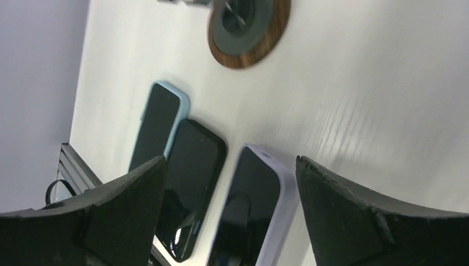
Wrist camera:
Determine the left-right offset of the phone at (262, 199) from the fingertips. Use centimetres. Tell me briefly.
2.5 cm right to line up with the phone at (262, 199).
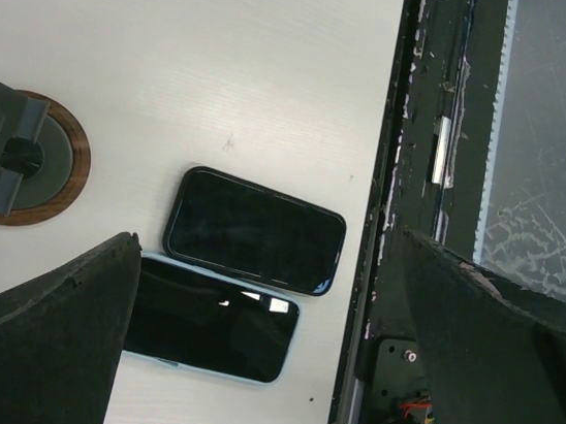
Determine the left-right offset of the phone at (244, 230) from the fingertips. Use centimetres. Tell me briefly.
2.2 cm left to line up with the phone at (244, 230).
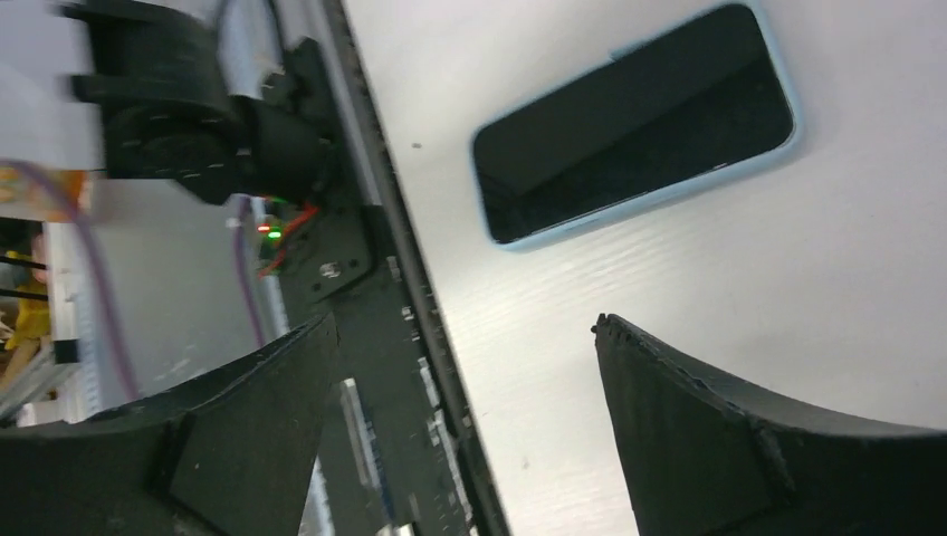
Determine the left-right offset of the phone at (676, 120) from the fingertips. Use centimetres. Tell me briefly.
9.2 cm right to line up with the phone at (676, 120).
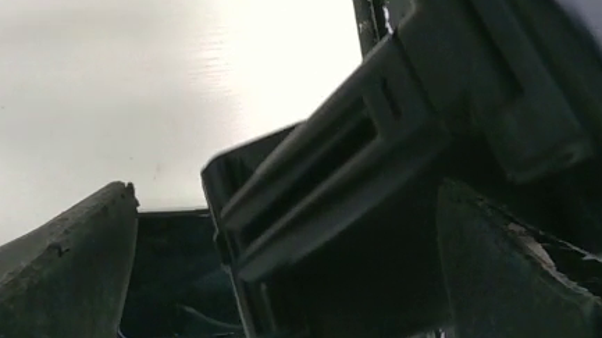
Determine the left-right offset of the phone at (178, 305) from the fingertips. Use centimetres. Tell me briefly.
6.3 cm left to line up with the phone at (178, 305).
